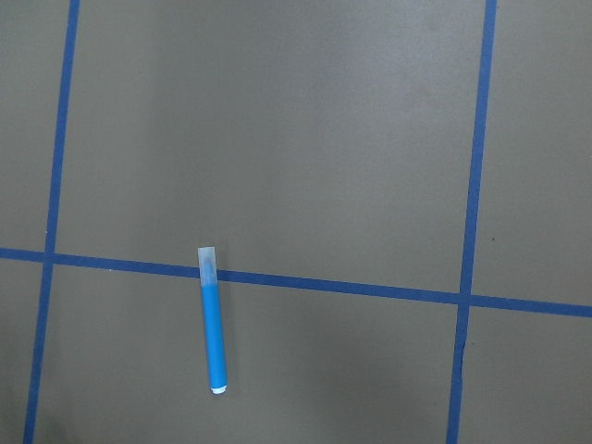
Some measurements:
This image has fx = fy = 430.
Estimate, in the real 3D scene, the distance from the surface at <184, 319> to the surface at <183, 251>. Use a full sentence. Taking depth into account, the surface at <184, 319> and the surface at <183, 251> are 6.4 centimeters apart.
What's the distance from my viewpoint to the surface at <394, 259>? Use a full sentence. The estimated depth of the surface at <394, 259> from the camera is 39.2 centimeters.
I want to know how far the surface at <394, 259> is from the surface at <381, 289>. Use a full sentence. The distance from the surface at <394, 259> to the surface at <381, 289> is 3.0 centimeters.
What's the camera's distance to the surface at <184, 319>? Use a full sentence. The distance between the camera and the surface at <184, 319> comes out to 40.2 centimeters.
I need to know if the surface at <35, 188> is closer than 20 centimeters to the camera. no
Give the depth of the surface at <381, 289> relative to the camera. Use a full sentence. The surface at <381, 289> lies at roughly 39.1 centimeters from the camera.
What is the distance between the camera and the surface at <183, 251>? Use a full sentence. Judging by eye, the surface at <183, 251> is 40.4 centimeters from the camera.
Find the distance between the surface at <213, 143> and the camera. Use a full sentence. Along the camera's viewing axis, the surface at <213, 143> is 40.6 centimeters out.
